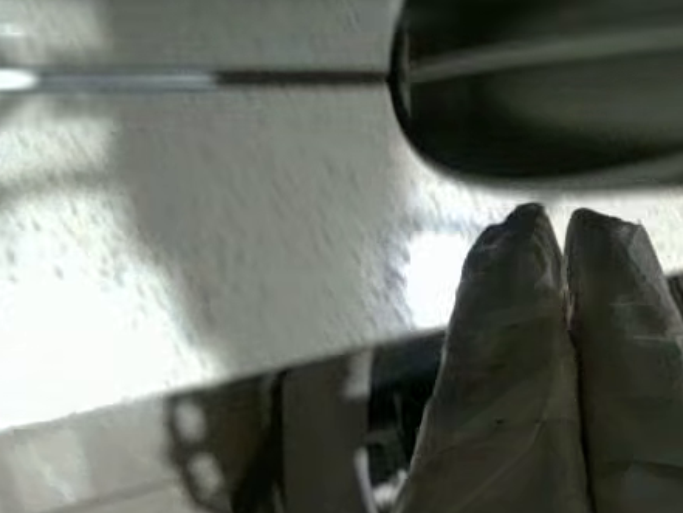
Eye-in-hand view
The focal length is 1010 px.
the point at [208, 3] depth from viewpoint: 34 cm
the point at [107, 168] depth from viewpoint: 34 cm
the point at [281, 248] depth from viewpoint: 36 cm
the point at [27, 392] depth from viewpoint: 35 cm
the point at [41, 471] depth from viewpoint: 119 cm
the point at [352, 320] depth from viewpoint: 36 cm
